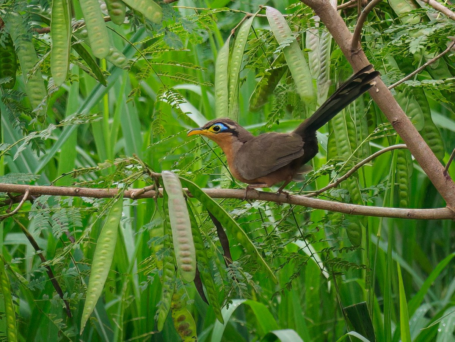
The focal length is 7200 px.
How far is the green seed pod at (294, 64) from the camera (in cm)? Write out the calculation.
Edge pixels: (271, 7), (314, 109)
True span ~ 12.0 cm
Span in pixels = sqrt((314 - 271)**2 + (109 - 7)**2) = 111 px
Distance from the camera = focal length * true span / span in pixels = 7200 * 12.0 / 111 = 778.4 cm
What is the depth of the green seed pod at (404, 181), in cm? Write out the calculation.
Edge pixels: (402, 149), (404, 207)
True span ~ 6.4 cm
Span in pixels = sqrt((404 - 402)**2 + (207 - 149)**2) = 58 px
Distance from the camera = focal length * true span / span in pixels = 7200 * 6.4 / 58 = 794.5 cm
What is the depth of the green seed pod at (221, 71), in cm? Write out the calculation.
Edge pixels: (227, 38), (224, 117)
True span ~ 8.6 cm
Span in pixels = sqrt((227 - 224)**2 + (117 - 38)**2) = 79 px
Distance from the camera = focal length * true span / span in pixels = 7200 * 8.6 / 79 = 783.8 cm
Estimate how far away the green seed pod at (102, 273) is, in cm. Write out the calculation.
Edge pixels: (113, 203), (81, 334)
True span ~ 14.3 cm
Span in pixels = sqrt((113 - 81)**2 + (334 - 203)**2) = 135 px
Distance from the camera = focal length * true span / span in pixels = 7200 * 14.3 / 135 = 762.7 cm
